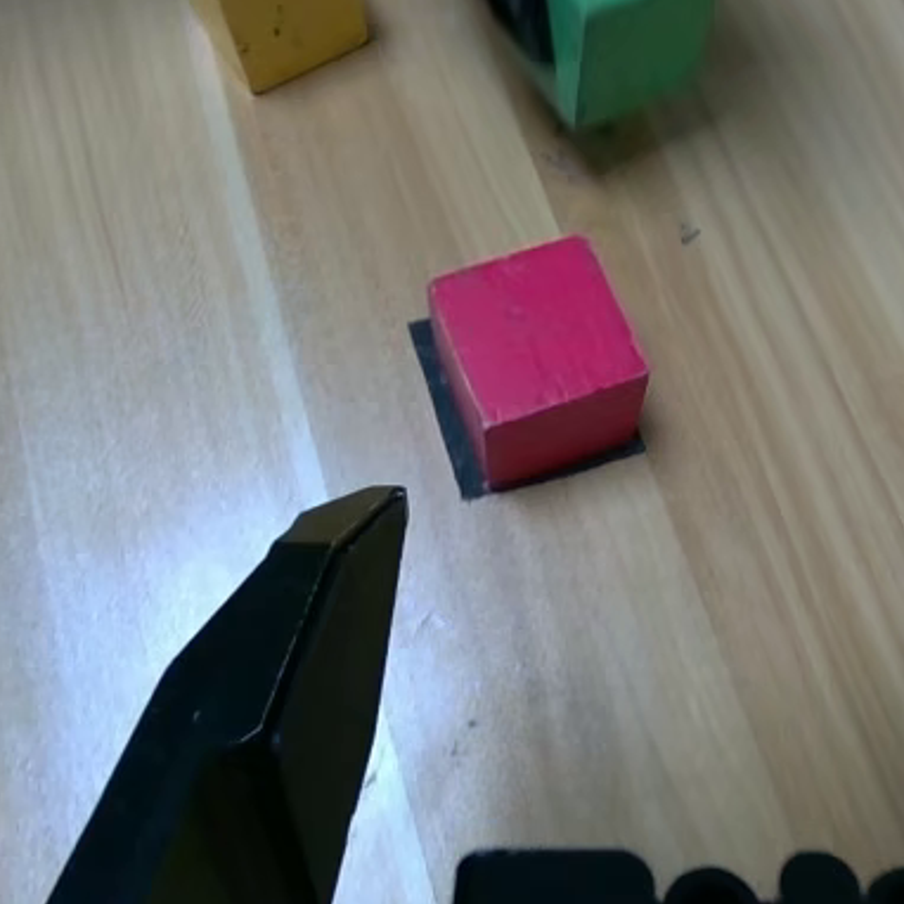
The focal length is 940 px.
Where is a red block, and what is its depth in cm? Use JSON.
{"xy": [545, 365], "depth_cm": 21.3}
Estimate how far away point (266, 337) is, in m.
0.25
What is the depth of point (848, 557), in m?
0.24
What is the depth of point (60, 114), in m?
0.27
